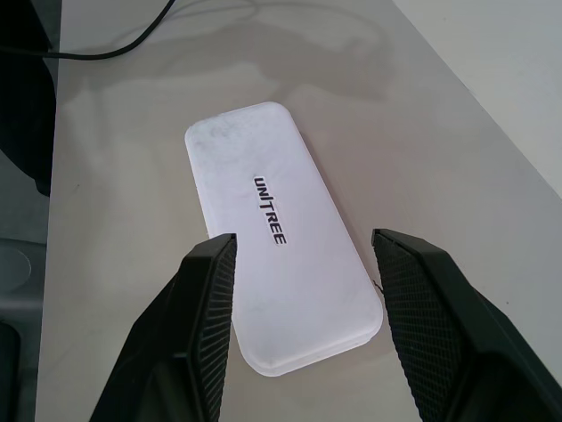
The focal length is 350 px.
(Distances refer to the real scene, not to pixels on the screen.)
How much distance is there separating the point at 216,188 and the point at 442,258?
0.210 metres

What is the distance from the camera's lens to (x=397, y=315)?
0.283ft

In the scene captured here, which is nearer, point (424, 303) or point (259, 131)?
point (424, 303)

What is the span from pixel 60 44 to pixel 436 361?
1.574 feet

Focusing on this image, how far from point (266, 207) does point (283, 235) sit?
0.025m

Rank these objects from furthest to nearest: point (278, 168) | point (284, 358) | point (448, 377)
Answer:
point (278, 168)
point (284, 358)
point (448, 377)

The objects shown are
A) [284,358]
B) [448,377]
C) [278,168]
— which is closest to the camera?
[448,377]

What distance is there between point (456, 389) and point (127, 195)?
280 millimetres

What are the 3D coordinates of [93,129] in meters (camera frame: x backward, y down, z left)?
(-0.328, -0.077, 0.177)

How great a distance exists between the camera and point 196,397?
6.1 cm

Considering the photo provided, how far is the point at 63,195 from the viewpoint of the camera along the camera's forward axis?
0.291 metres

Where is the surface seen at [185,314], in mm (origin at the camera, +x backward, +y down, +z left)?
(-63, 19, 17)

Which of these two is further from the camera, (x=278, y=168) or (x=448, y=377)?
(x=278, y=168)

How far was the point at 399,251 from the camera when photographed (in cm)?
8.5

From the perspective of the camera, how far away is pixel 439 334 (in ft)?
0.214

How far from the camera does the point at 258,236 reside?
0.816ft

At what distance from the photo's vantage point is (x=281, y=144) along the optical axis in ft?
0.942

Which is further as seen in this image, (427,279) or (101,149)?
(101,149)

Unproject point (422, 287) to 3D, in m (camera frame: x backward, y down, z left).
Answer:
(-0.072, 0.015, -0.029)

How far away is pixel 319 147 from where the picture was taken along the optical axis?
12.22 inches

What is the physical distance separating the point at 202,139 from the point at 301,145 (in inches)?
3.20

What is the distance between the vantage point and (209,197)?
0.262 metres

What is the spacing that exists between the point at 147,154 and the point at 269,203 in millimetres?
129
